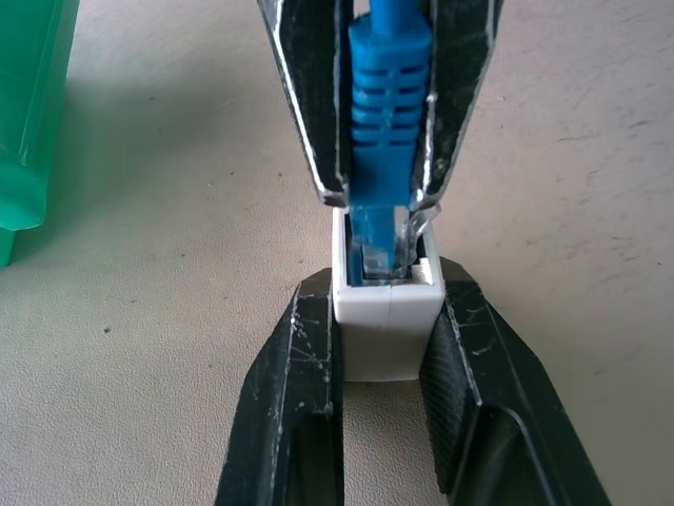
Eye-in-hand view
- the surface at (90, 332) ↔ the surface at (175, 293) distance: 22 millimeters
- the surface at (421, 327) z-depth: 72 millimeters
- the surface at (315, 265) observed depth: 103 millimeters
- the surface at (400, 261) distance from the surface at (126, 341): 68 millimeters
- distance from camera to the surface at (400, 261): 70 millimeters
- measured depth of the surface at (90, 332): 98 millimeters
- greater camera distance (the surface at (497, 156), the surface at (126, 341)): The surface at (497, 156)
